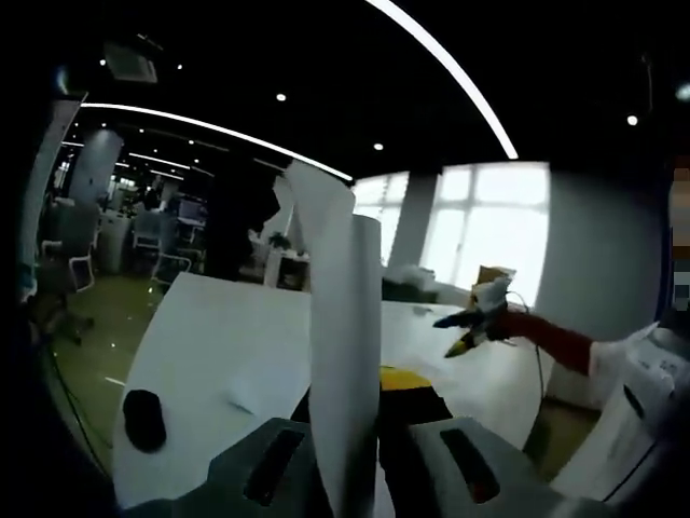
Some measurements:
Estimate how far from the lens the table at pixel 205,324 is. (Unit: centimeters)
46.3 cm
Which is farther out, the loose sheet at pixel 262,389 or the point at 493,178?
the point at 493,178
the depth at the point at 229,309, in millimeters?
625 mm
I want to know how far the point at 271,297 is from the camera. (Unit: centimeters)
91.9 cm
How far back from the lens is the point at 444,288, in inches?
113.3 in
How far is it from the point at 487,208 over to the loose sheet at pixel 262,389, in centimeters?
304.9 cm
